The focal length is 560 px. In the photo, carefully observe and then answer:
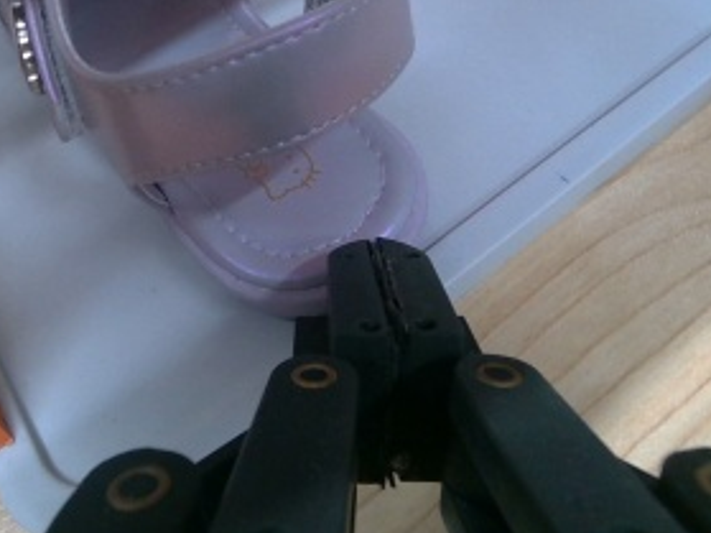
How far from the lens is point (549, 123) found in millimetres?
144

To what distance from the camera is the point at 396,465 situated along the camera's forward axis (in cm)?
8.0

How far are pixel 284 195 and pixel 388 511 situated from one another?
6.6 cm

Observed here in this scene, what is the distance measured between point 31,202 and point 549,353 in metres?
0.13

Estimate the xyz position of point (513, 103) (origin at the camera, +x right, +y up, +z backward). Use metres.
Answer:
(0.041, 0.043, -0.147)

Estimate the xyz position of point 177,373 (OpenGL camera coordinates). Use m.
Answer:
(-0.037, -0.022, -0.113)

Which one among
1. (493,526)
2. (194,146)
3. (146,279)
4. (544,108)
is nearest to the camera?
(493,526)

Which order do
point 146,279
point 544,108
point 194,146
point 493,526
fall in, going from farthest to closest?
point 544,108 > point 146,279 > point 194,146 > point 493,526

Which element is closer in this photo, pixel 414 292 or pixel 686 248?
pixel 414 292

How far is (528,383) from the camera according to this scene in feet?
0.23

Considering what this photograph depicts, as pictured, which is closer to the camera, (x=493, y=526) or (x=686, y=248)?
(x=493, y=526)

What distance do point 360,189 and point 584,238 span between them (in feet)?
0.20

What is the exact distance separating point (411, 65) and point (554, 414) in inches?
4.62

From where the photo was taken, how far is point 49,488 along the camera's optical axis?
0.10 m

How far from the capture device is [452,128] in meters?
0.14

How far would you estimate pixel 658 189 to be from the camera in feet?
0.47

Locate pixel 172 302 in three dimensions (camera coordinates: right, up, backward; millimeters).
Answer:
(-41, -8, -121)

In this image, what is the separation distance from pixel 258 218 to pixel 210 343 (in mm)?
29

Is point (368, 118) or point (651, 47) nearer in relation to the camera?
point (368, 118)

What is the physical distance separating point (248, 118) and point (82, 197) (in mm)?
71

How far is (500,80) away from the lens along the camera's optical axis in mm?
151

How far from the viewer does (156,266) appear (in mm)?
126

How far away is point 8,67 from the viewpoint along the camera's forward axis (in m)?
0.16
